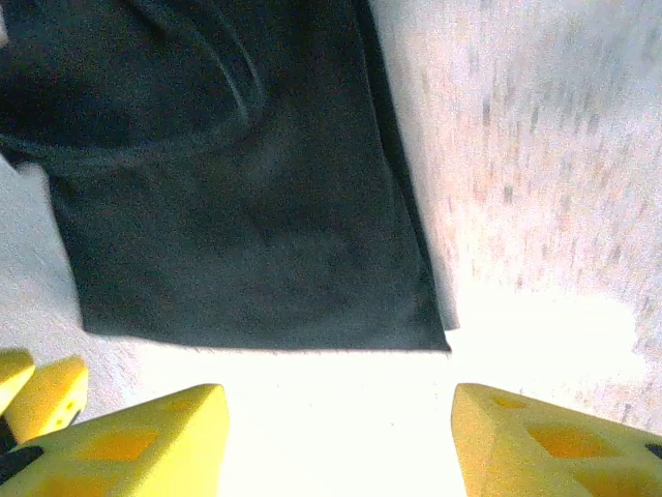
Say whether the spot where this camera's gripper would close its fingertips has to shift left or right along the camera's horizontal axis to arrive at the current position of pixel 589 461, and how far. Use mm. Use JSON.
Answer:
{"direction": "right", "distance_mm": 36}

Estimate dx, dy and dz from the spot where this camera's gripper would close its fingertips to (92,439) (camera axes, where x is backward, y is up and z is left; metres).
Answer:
(0.025, 0.003, 0.042)

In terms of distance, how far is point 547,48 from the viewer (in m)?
0.13

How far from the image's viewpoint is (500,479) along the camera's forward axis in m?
0.07

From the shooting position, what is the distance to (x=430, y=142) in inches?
6.17

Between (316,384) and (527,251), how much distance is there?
0.14 metres

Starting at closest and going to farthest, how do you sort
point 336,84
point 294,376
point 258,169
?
1. point 336,84
2. point 258,169
3. point 294,376

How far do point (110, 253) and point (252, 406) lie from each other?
0.14 meters

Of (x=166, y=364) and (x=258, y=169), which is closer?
(x=258, y=169)

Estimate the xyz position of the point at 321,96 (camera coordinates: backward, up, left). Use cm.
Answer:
(-16.4, 6.3, 0.5)

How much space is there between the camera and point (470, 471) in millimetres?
83

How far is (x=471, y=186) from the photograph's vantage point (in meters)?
0.16

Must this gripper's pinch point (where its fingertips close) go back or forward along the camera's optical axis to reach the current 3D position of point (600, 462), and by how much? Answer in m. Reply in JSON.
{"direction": "back", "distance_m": 0.035}

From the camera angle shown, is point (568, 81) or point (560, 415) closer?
point (560, 415)

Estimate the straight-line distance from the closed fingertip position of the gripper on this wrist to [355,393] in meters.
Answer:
0.14

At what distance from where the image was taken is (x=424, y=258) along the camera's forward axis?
17.6cm

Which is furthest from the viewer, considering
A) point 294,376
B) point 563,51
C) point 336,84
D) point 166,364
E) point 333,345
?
point 166,364

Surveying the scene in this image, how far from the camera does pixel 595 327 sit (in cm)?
15.4

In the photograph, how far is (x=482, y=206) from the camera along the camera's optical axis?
157mm

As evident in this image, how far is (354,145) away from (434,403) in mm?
133

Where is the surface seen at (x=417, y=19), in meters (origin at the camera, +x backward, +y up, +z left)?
(-0.143, 0.083, -0.030)

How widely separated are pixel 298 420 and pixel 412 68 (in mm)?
215

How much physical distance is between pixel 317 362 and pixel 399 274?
0.09 meters

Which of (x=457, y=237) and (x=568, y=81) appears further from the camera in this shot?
(x=457, y=237)

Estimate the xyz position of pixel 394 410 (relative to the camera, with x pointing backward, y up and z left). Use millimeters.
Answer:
(-218, -85, -34)

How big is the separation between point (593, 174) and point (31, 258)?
0.41 m

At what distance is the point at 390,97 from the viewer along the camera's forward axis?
6.18 inches
